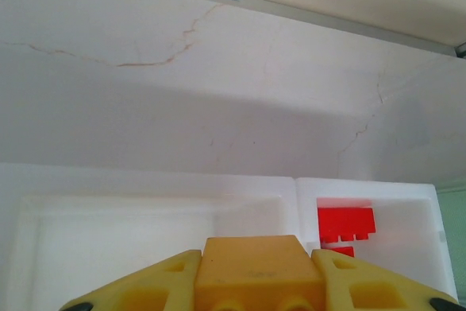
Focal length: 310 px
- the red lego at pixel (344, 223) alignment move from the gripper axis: 0.063m right; 0.071m down
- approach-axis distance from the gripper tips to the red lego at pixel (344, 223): 0.111m
